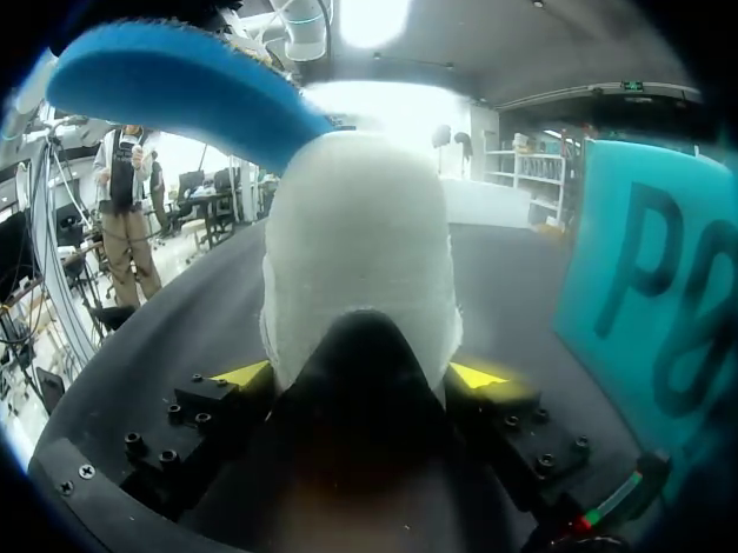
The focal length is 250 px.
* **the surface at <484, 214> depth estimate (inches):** 20.8
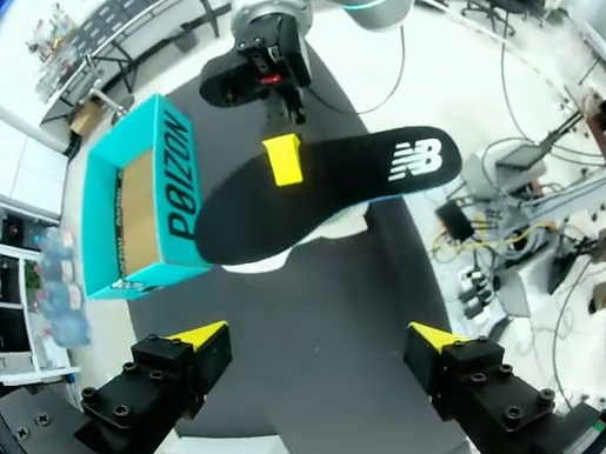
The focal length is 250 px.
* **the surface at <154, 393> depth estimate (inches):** 1.9
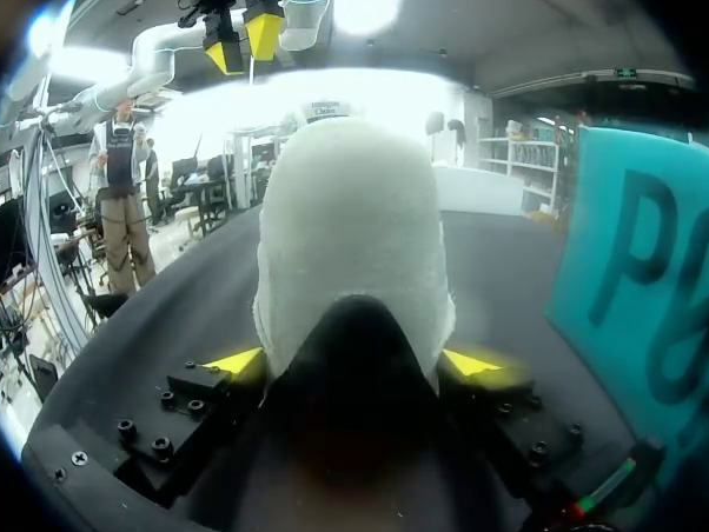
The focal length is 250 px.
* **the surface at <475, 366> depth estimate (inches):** 3.3
